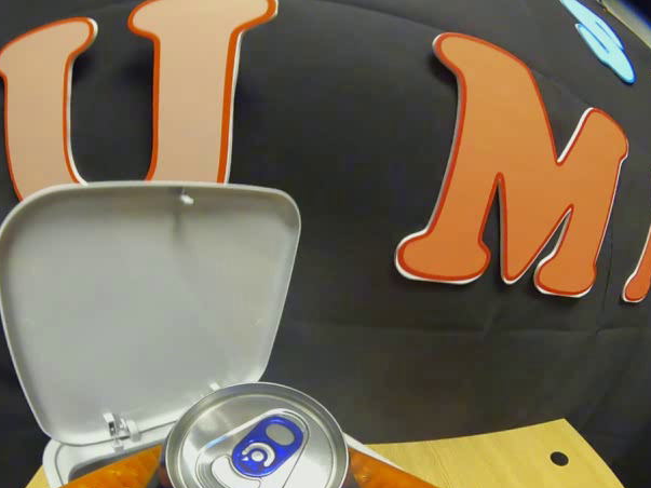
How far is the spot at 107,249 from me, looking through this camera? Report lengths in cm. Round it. About 15 cm from the camera.
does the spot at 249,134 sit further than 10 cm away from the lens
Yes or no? Yes.
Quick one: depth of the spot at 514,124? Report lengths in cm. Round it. Maybe 31 cm.
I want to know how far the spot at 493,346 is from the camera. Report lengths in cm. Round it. Roughly 44 cm.
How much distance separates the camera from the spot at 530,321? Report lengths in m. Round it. Around 0.43 m.
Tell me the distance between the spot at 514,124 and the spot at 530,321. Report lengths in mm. About 303 mm apart.
